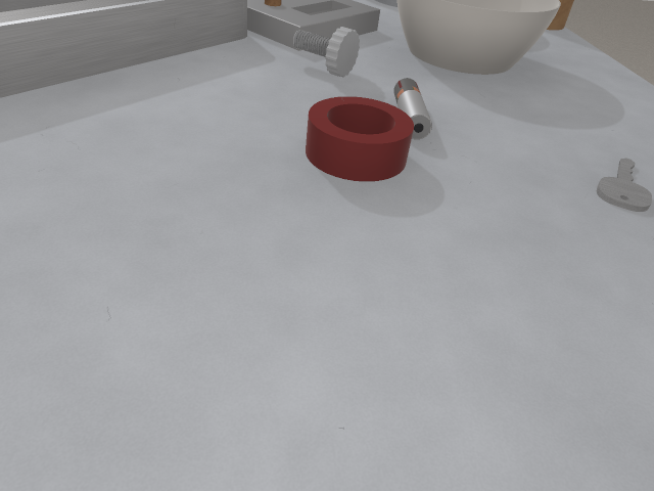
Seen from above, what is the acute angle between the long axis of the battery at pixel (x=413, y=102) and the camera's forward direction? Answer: 5 degrees.
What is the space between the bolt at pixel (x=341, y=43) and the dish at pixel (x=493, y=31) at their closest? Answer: 0.047 metres.
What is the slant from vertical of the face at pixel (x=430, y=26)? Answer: 20 degrees.
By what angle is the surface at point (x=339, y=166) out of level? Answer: 90 degrees.
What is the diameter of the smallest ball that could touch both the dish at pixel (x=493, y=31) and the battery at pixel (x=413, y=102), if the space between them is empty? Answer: 0.060 metres.
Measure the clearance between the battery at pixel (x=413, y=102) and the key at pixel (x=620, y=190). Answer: 0.085 metres.
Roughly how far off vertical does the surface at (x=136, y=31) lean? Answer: 0 degrees.
